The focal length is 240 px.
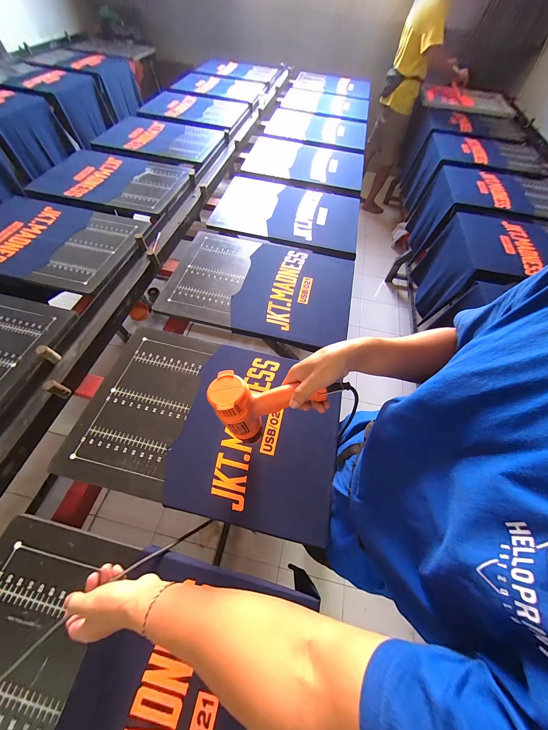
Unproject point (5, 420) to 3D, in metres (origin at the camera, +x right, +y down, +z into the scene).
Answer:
(-0.630, 0.131, 0.560)

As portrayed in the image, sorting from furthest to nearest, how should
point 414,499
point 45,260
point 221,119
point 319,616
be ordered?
point 221,119, point 45,260, point 414,499, point 319,616

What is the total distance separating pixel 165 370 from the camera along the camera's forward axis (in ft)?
2.057

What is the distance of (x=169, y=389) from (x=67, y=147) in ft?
7.451

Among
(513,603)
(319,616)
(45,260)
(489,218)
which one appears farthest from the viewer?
(489,218)

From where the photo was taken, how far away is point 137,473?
1.668 feet

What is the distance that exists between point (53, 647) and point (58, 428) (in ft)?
4.327

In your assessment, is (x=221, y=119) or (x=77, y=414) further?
(x=221, y=119)

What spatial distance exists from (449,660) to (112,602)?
37.9 centimetres

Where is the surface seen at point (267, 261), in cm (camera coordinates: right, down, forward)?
(-2.6, -37.8, 87.3)

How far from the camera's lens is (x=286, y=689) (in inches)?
8.10

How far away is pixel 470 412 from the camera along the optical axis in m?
0.241

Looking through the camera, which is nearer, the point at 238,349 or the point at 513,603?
the point at 513,603

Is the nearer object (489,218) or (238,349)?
(238,349)

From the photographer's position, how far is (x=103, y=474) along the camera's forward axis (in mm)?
502

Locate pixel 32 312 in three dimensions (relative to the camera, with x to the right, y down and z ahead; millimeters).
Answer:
(-719, -156, 709)

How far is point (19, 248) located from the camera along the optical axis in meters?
0.856

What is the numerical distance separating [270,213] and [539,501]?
4.594 ft

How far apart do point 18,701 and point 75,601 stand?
8.62 inches

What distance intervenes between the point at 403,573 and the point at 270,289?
73.8 centimetres

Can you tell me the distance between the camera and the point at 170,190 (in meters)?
1.062

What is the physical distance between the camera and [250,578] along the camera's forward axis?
17.21 inches

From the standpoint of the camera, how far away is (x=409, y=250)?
74.93 inches
